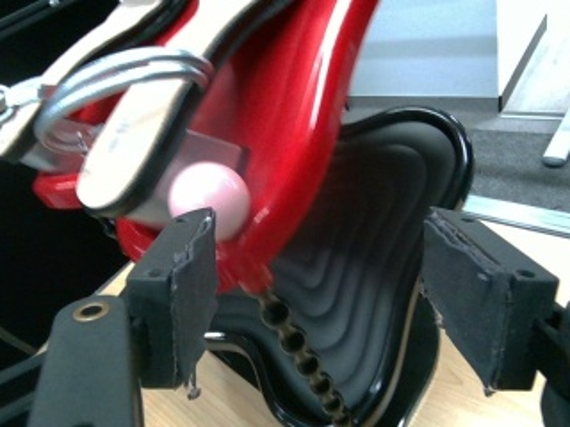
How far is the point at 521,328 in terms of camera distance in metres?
0.07

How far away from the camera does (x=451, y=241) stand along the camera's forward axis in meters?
0.09

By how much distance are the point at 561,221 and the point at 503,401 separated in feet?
3.43

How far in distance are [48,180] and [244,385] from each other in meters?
0.32

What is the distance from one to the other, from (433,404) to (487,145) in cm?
141.7

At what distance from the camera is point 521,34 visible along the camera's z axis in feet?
5.71

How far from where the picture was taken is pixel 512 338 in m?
0.07

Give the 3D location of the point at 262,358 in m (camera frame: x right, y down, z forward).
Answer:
(-0.020, 0.134, 0.358)

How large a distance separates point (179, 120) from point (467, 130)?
1715mm

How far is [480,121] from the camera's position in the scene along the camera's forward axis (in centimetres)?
165.7

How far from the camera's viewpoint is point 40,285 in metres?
1.19

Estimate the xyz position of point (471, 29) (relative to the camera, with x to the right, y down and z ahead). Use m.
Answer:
(0.738, -0.731, 1.521)

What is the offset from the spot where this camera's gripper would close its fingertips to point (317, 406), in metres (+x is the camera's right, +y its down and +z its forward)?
(0.017, 0.148, 0.195)

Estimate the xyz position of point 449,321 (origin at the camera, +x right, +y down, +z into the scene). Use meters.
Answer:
(0.039, 0.025, 0.090)

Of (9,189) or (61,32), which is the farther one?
(61,32)

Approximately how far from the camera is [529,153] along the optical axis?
56.43 inches

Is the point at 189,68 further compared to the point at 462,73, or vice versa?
the point at 462,73

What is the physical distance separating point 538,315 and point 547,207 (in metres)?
1.43

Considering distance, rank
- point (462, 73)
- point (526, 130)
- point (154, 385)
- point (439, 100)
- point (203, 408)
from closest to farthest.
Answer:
point (154, 385) → point (203, 408) → point (526, 130) → point (462, 73) → point (439, 100)

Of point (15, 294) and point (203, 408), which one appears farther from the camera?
point (15, 294)

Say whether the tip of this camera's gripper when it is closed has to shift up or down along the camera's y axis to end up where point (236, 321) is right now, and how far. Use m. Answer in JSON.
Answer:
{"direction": "down", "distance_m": 0.105}

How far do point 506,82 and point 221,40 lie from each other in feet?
5.95

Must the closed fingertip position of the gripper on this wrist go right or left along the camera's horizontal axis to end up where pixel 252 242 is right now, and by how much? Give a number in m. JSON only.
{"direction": "left", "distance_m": 0.024}

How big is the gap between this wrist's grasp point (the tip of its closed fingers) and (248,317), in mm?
302

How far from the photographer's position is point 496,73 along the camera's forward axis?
1577mm

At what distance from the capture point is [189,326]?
7.9 centimetres

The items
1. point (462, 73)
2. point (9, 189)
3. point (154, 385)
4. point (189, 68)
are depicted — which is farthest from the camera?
point (462, 73)
